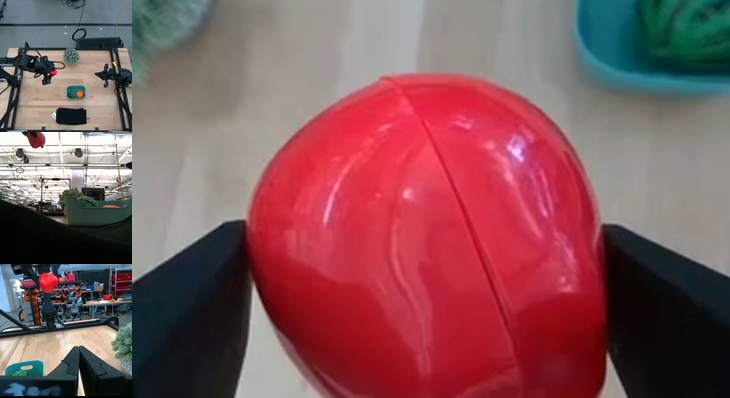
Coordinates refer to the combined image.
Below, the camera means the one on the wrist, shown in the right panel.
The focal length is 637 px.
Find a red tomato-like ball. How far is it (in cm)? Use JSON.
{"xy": [426, 271], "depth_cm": 8.4}
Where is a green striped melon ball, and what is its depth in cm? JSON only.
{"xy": [703, 7], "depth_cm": 31.4}
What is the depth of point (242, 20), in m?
0.42
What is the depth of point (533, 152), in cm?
9.3
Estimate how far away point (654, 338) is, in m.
0.09
